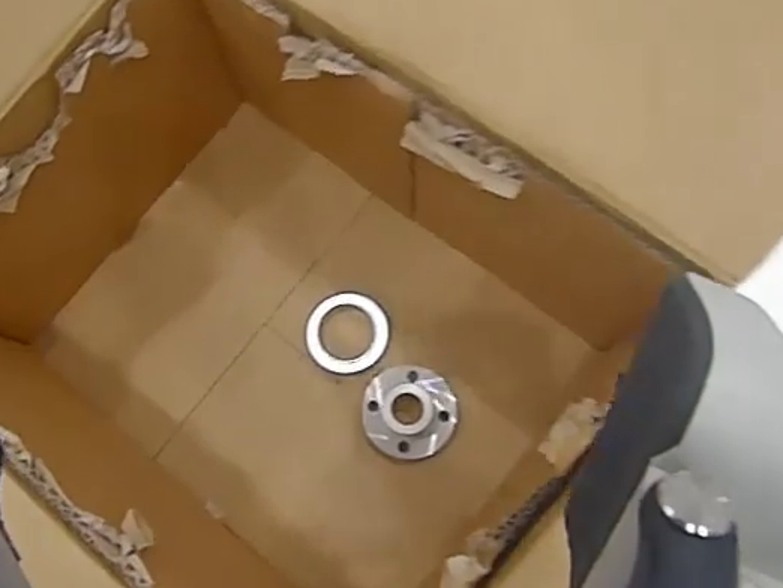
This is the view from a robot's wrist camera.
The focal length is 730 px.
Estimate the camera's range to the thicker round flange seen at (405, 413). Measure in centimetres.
Roughly 42.6 centimetres.
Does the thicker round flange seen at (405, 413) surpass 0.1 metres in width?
No.
